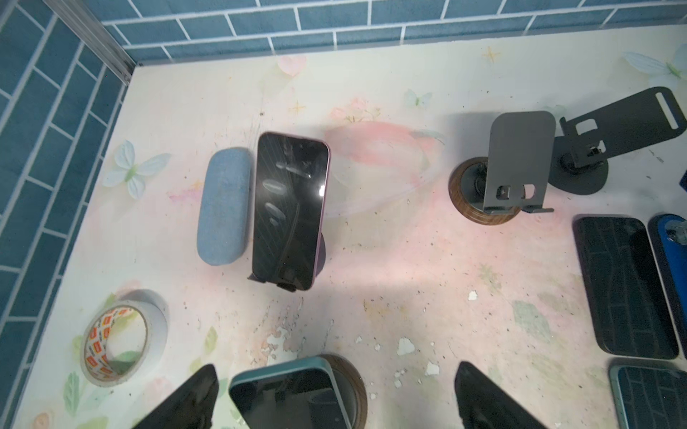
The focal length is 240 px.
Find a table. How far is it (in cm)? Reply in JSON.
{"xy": [409, 260], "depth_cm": 31.1}
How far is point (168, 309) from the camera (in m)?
0.32
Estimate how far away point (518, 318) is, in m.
0.28
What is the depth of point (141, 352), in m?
0.31
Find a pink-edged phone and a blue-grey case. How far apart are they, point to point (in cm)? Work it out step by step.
Pink-edged phone: at (290, 212), depth ≈ 24.1 cm
Blue-grey case: at (224, 206), depth ≈ 32.5 cm
Difference in the image plane ≈ 10.5 cm
Depth difference = 32.5 − 24.1 = 8.4 cm
Total distance = √(difference in the image plane² + depth difference²) = √(10.5² + 8.4²) = 13.4 cm
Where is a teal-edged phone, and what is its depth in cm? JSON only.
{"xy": [293, 397], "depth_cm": 16.5}
